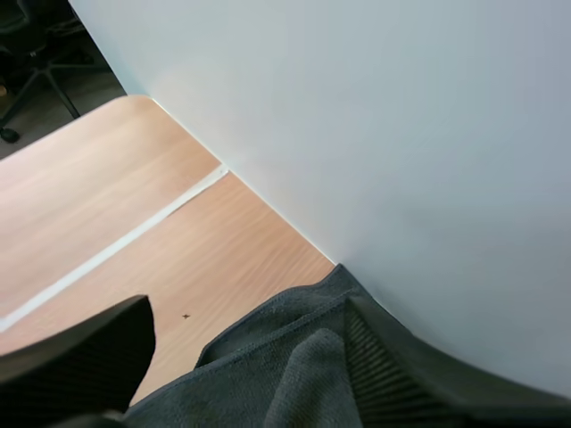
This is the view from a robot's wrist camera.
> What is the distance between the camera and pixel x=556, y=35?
About 6 cm
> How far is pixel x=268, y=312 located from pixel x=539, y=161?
About 20 cm
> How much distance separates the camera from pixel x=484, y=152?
About 9 cm
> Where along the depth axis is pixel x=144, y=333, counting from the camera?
About 11 cm
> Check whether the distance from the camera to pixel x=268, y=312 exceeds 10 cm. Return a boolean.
True
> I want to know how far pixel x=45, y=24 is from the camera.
About 135 cm
